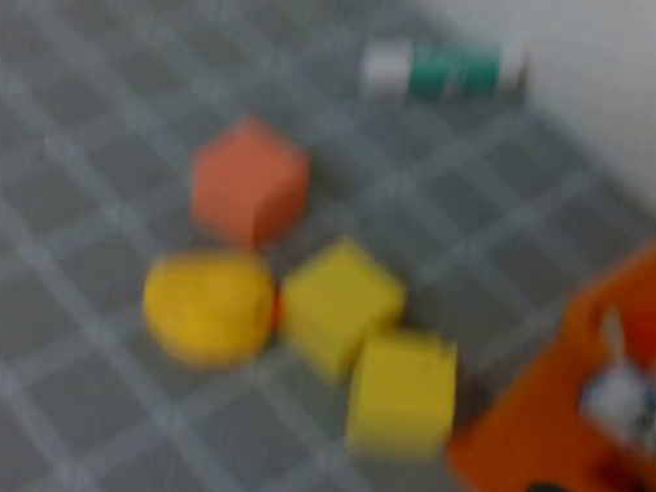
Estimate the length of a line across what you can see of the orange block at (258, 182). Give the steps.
Physical size ≈ 4.7 cm
Edges: (194, 179), (307, 185)
Apparent size = √((307 - 194)² + (185 - 179)²) = 113 px
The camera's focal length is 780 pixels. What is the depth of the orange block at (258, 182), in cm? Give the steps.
Distance = focal length × physical size / apparent size = 780 × 4.7 / 113 = 32.4 cm
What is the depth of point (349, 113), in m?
0.38
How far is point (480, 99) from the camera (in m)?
0.40
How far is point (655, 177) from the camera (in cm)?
38.4
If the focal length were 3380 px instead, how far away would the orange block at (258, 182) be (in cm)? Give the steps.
Distance = focal length × physical size / apparent size = 3380 × 4.7 / 113 = 140.6 cm
